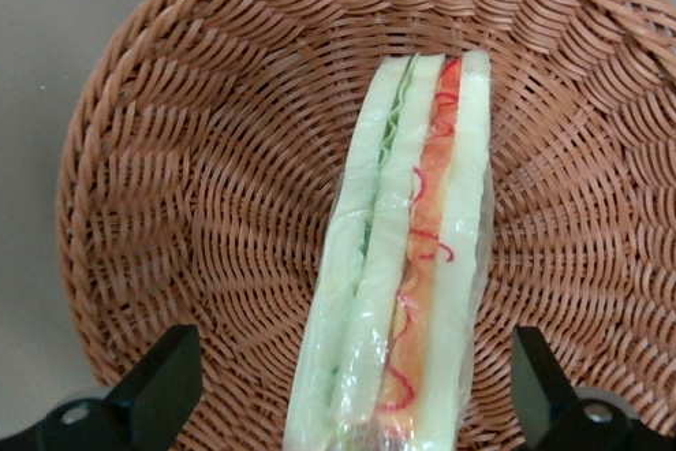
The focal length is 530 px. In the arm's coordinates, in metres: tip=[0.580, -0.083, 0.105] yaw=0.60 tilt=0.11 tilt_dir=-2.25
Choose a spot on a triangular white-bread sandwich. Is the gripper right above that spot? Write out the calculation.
Triangular white-bread sandwich: at (396, 267)
Spot straight below the gripper: (360, 333)
Offset right in the picture ≈ 0.011 m
Offset up in the picture ≈ 0.019 m
Picture right, in the arm's axes = (cos(yaw), sin(yaw)) = (cos(0.60), sin(0.60)) = (0.825, 0.565)
Picture up, in the arm's axes = (-sin(yaw), cos(yaw)) = (-0.565, 0.825)
Move = offset right * picture right + offset up * picture up = 0.011 * (0.825, 0.565) + 0.019 * (-0.565, 0.825) = (-0.002, 0.022) m
New position = tip + move = (0.580, -0.083) + (-0.002, 0.022) = (0.578, -0.061) m
Distance to move = sqrt((-0.002)^2 + 0.022^2) = 0.022 m
Lined up (within 0.02 m)? 0.022 >= 0.02, so no
